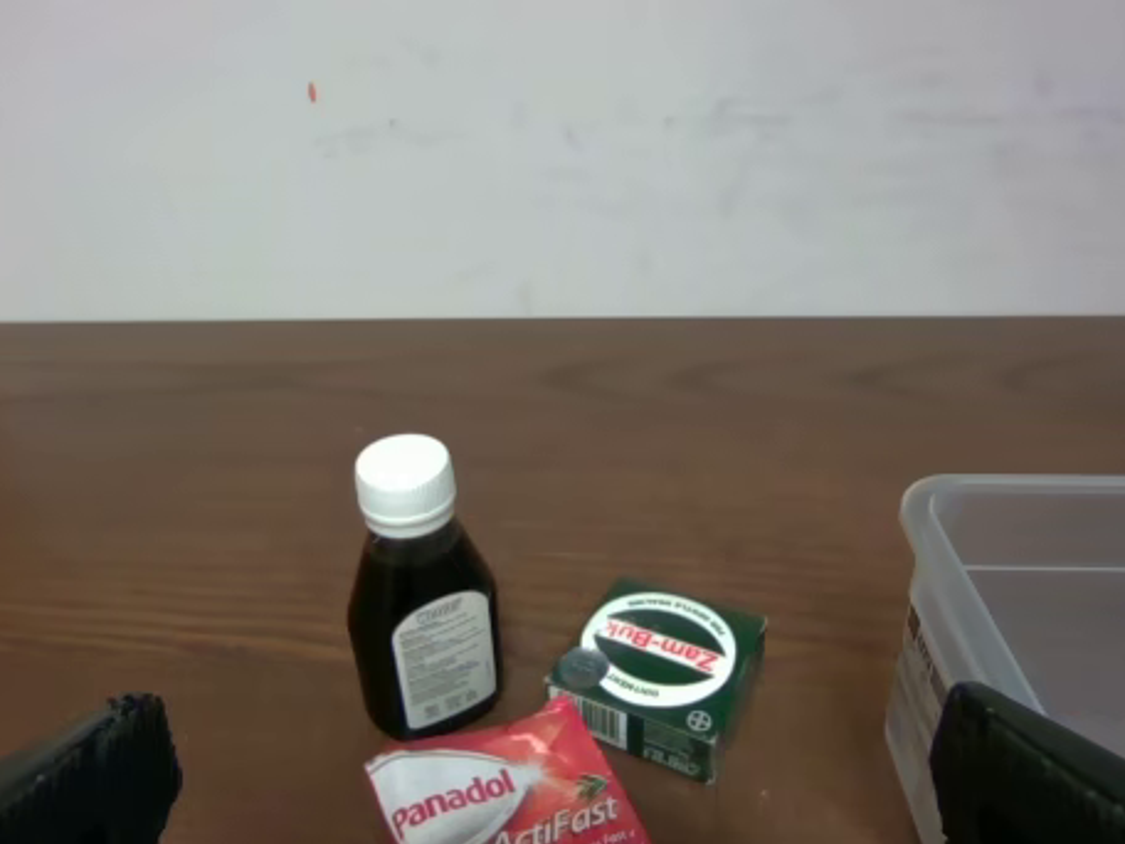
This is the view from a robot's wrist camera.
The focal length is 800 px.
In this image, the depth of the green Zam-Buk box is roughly 28.2 cm.
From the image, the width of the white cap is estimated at 2.9 cm.
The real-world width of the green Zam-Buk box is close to 6.1 cm.
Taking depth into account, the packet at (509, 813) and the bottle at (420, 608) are 6.7 cm apart.
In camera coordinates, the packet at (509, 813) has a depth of 22.7 cm.
